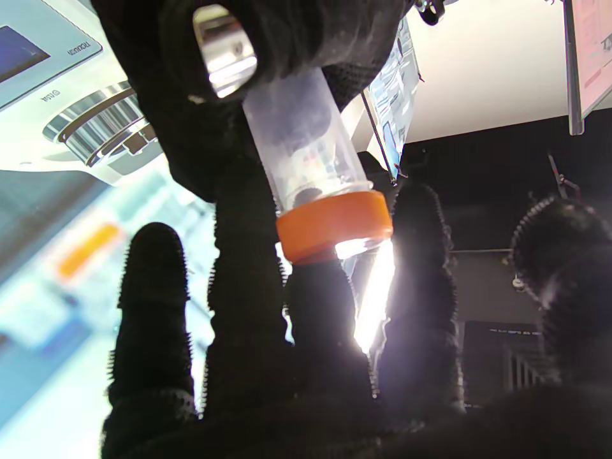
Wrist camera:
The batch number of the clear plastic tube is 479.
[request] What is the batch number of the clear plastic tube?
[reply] The batch number of the clear plastic tube is 479.
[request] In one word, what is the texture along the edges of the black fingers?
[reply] Ridged
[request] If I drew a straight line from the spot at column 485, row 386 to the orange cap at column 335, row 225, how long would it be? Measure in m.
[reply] Approx. 2.39 m
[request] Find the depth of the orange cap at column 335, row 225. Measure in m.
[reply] Approx. 0.09 m
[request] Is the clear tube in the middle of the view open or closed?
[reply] The tube is closed with a cap.
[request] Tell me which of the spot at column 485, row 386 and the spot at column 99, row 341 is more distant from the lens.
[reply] The spot at column 485, row 386
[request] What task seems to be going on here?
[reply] A robotic hand seems to be handling a small plastic tube near some lab equipment.
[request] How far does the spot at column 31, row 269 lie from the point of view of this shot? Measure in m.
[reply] Approx. 0.53 m
